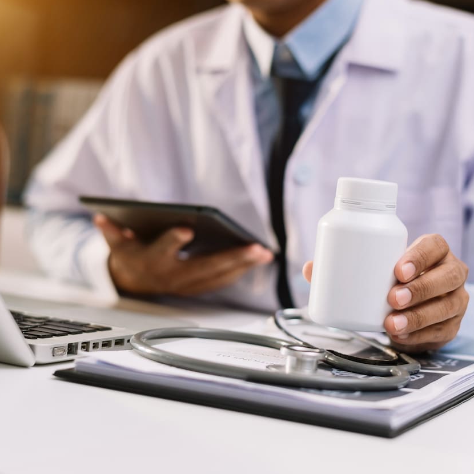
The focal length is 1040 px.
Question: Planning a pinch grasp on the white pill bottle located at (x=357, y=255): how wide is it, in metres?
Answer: I'd estimate 0.056 metres.

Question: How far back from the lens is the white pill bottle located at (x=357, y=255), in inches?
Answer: Close to 28.0 inches.

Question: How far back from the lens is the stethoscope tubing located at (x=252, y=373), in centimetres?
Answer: Roughly 67.4 centimetres from the viewpoint.

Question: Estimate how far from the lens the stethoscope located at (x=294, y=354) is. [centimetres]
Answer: 69.2 centimetres, roughly.

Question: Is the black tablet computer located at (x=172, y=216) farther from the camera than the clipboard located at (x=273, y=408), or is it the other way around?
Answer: The black tablet computer sits farther back.

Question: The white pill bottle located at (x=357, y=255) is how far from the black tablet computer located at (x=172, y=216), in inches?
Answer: Roughly 12.8 inches in a straight line.

